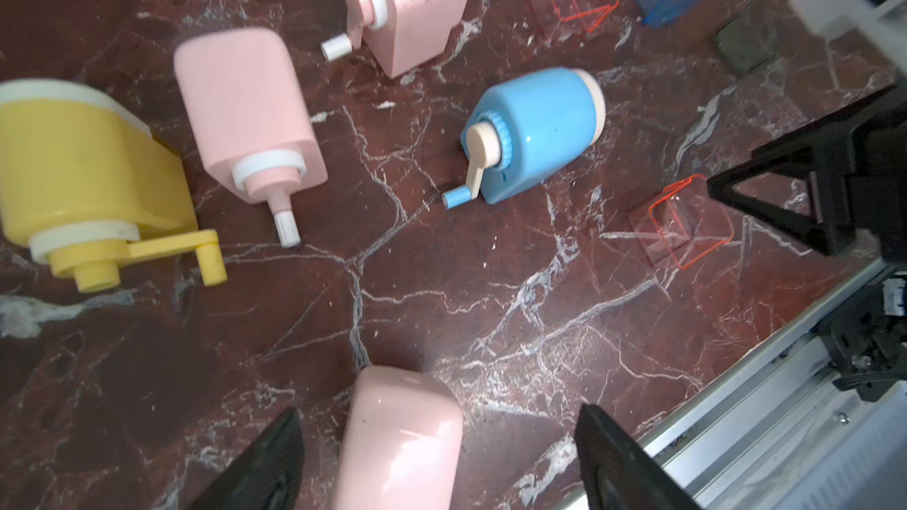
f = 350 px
(1) How far do the fingertips need to slide left or right to match up with the pink sharpener at (396, 452)?
Solution: 0.8 inches left
(2) From this vantage point, how far off is the pink sharpener at (396, 452)?
Solution: 6.1 inches
(3) Teleop check: in the wrist view, should I jog up or down to line up with the pink sharpener at (396, 452), and how far?
Solution: 2.6 inches down
